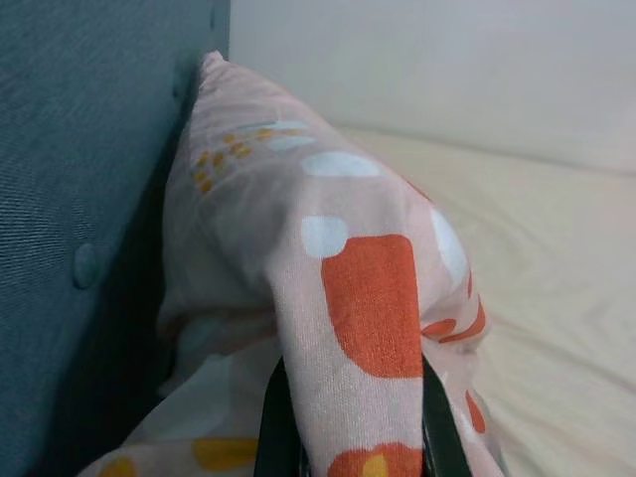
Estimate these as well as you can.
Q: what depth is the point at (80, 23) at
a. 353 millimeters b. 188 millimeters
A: b. 188 millimeters
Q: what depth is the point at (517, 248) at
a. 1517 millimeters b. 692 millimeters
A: b. 692 millimeters
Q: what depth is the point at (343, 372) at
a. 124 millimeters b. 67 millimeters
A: b. 67 millimeters
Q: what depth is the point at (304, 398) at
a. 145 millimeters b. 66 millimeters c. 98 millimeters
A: b. 66 millimeters
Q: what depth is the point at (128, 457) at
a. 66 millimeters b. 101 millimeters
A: b. 101 millimeters
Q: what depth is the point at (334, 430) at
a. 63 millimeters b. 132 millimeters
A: a. 63 millimeters
